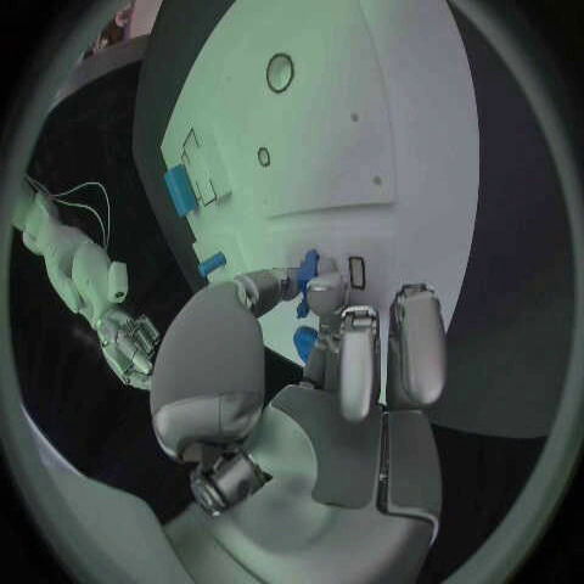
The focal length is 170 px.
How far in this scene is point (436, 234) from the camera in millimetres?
73

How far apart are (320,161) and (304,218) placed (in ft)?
0.133

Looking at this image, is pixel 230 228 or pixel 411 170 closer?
pixel 411 170

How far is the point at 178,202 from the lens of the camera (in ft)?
0.604

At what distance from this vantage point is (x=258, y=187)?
0.127 metres

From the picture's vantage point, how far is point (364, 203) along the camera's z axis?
88 mm

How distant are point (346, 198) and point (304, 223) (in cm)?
4.1

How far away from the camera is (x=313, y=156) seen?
0.089 metres

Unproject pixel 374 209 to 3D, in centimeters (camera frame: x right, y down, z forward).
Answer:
(5.0, -4.1, 9.0)

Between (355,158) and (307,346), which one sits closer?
(355,158)

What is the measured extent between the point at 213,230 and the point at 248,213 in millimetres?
91

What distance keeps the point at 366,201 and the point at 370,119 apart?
0.124ft

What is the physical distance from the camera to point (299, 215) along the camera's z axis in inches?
4.93

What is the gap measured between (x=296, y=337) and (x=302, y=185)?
159 millimetres

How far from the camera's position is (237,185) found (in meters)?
0.145

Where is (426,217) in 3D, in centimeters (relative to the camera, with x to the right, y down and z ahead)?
(7.7, -3.5, 7.3)

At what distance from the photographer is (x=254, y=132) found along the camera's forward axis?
0.100 meters

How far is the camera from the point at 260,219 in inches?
5.99

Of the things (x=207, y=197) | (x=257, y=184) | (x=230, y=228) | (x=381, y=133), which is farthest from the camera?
(x=230, y=228)

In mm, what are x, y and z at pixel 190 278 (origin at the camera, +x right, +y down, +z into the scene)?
(-318, -37, 448)

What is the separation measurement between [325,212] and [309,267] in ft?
0.113

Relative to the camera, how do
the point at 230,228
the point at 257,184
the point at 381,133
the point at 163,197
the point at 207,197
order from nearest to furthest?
the point at 381,133 → the point at 257,184 → the point at 207,197 → the point at 230,228 → the point at 163,197
